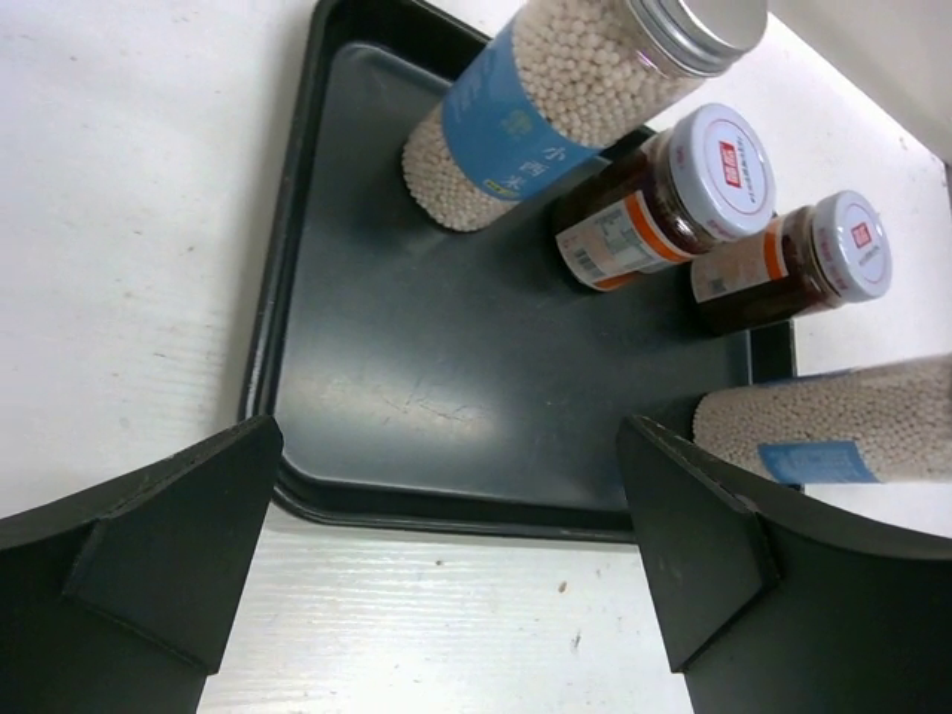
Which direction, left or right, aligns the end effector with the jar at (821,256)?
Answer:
Right.
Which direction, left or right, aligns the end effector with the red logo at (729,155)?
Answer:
Right.
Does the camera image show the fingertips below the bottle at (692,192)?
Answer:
Yes.
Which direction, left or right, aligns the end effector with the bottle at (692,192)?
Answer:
Right.
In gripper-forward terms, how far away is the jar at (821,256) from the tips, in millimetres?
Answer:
154 millimetres.
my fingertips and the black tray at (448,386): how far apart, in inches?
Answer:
4.7 inches.
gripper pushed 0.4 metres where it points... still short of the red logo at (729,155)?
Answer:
No.
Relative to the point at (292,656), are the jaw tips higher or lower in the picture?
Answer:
Higher.
